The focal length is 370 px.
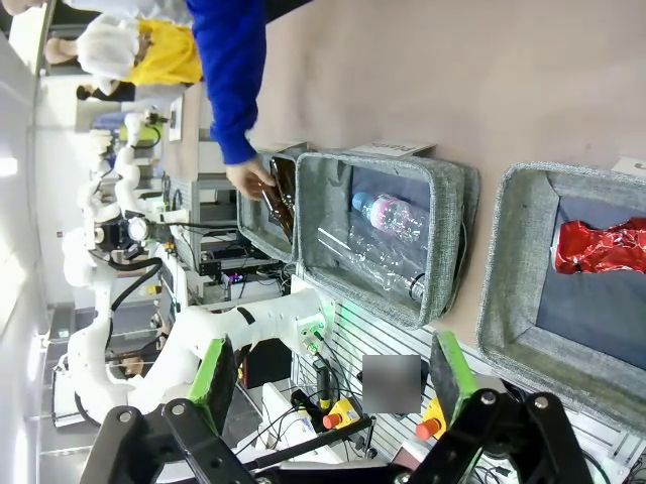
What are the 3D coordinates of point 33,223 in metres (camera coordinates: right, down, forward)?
(-4.088, -0.356, 4.021)

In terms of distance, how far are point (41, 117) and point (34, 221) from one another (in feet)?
4.92

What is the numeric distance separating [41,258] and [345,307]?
5.37 meters

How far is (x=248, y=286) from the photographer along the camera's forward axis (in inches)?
104.98

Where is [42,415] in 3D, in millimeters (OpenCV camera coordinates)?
(-2885, 1723, 2682)

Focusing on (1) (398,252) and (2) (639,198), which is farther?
(1) (398,252)

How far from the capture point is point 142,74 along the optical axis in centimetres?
186.3

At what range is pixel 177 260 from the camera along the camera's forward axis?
251.5 cm

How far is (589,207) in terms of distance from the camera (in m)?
0.32

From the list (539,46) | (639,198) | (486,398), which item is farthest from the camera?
(539,46)

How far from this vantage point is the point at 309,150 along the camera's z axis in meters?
0.75

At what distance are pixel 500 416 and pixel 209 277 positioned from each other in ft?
8.43

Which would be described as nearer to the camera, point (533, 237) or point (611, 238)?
point (611, 238)

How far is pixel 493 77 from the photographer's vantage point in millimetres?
403

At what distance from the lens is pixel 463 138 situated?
1.505 ft

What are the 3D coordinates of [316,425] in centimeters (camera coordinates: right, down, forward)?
(-2.2, 56.0, 107.1)

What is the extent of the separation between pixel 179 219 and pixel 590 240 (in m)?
2.24

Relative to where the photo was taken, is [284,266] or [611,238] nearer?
[611,238]

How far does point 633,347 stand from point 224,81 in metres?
0.70

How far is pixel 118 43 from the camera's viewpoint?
1.71 metres

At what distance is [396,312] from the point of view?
1.672 ft

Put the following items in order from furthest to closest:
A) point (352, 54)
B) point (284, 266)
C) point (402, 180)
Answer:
point (284, 266) → point (352, 54) → point (402, 180)

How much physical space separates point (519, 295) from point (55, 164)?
223.56 inches
